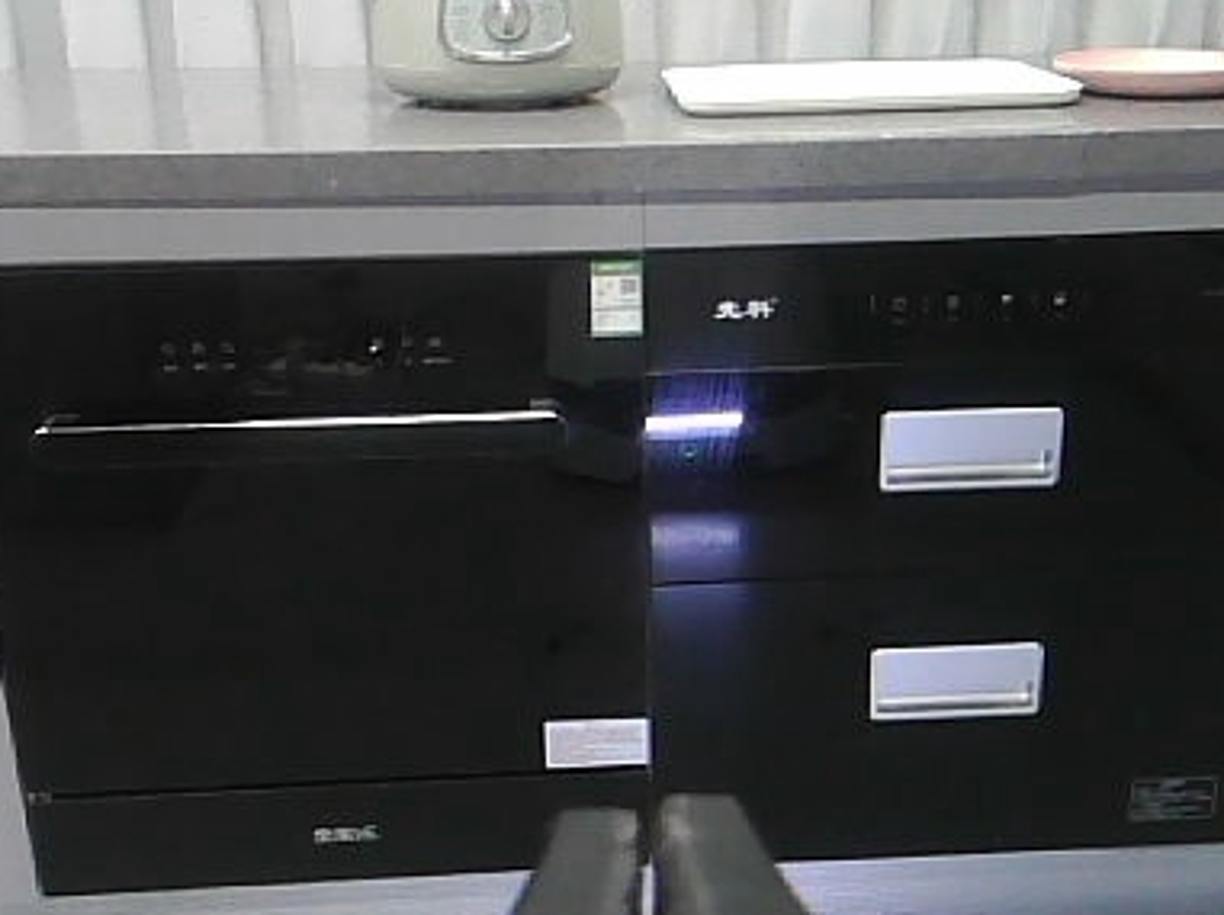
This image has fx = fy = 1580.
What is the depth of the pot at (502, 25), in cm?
148.9
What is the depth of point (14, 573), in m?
1.405
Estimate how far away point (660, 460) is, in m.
1.419
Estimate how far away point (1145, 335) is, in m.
1.407
